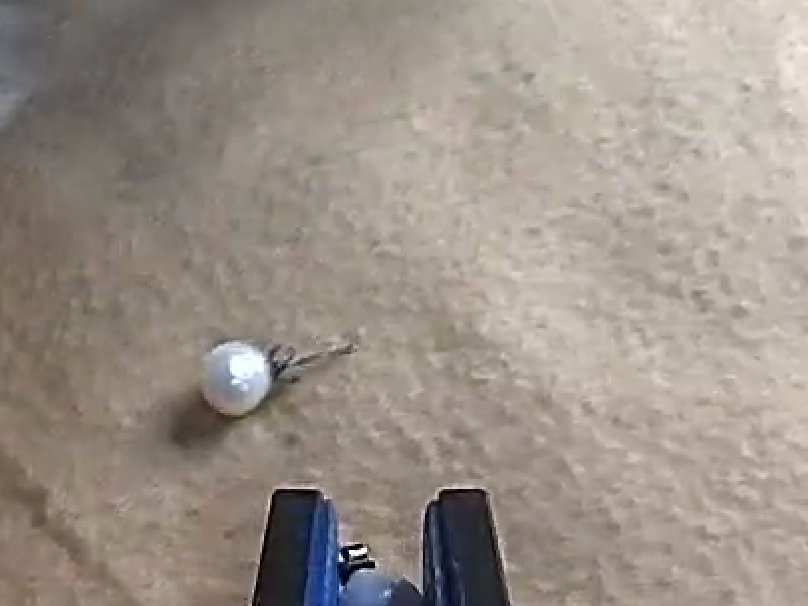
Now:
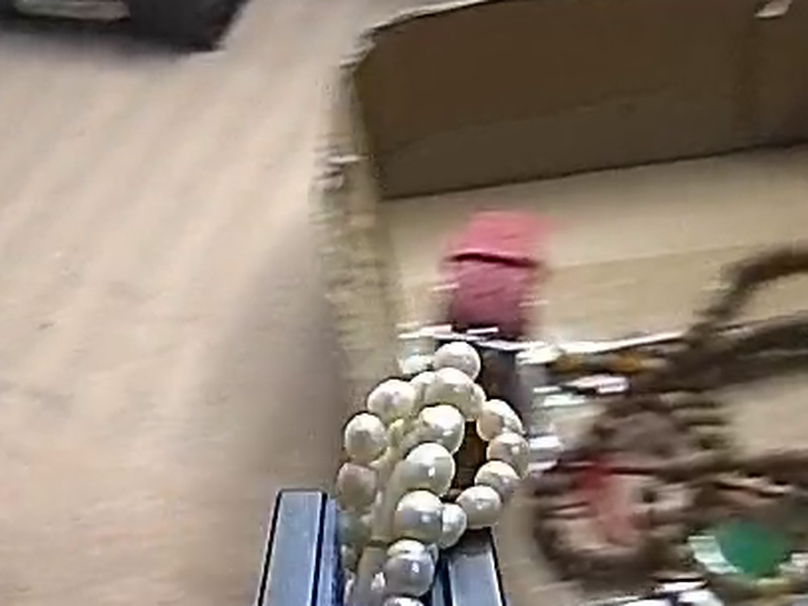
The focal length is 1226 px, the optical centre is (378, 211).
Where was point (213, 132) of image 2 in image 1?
out of view
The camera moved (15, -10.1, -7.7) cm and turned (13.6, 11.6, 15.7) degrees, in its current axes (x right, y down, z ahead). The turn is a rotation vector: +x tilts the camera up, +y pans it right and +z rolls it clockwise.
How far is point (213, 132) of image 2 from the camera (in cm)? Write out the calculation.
Same point in image 1: out of view, so can't triangulate
Depth ≈ 41.3 cm
